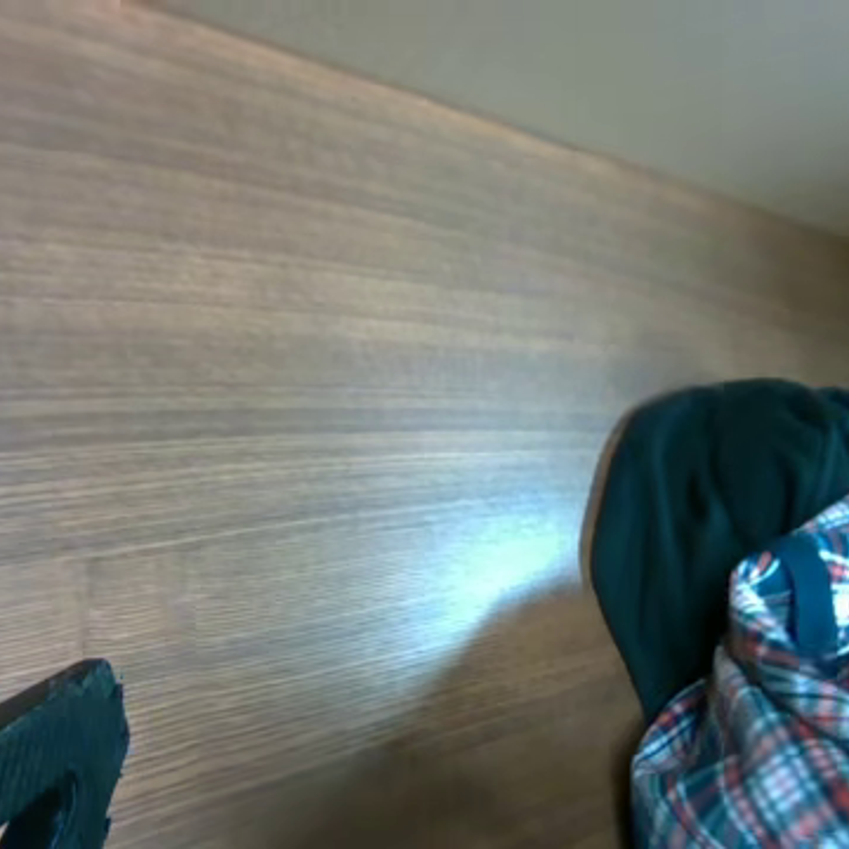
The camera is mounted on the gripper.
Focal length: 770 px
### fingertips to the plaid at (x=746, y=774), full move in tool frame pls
right by 12.4 cm, down by 25.2 cm and forward by 19.5 cm

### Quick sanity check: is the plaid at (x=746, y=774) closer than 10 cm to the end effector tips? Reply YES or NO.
NO

